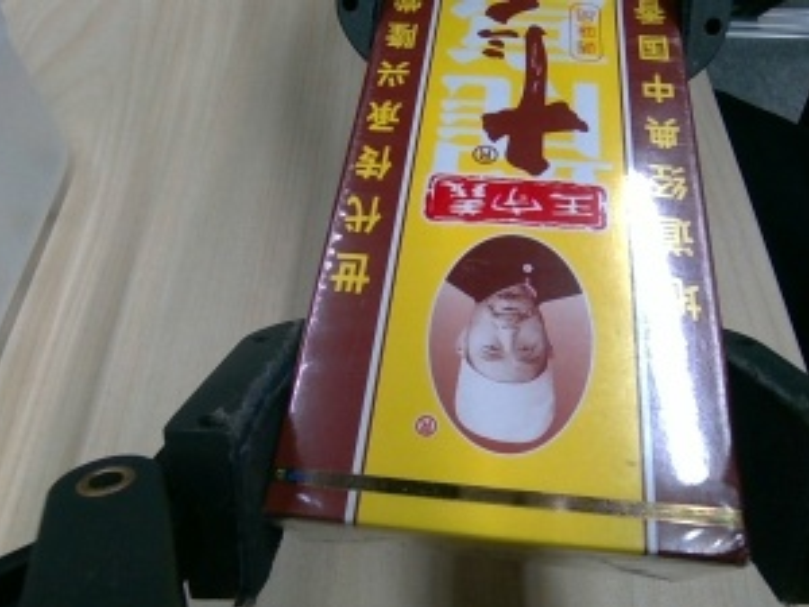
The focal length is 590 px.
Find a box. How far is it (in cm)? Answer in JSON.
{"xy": [508, 419], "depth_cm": 7.1}
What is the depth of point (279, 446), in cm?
7.2
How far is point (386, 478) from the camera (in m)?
0.068
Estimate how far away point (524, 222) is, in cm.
8.5
